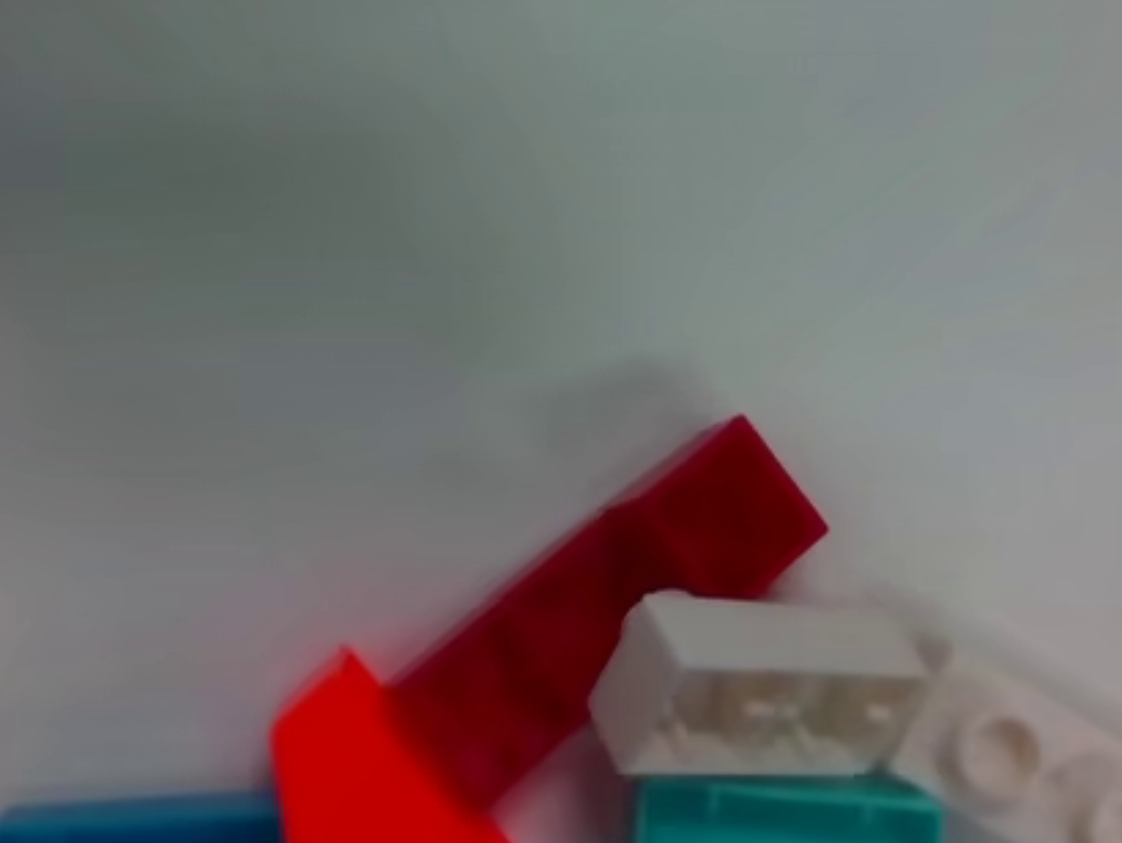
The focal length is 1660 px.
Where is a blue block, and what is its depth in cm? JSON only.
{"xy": [693, 819], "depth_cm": 17.5}
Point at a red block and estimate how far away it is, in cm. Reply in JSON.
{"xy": [718, 521], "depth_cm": 17.8}
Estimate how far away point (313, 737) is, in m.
0.179
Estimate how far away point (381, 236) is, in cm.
18.8
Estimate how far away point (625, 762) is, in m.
0.168
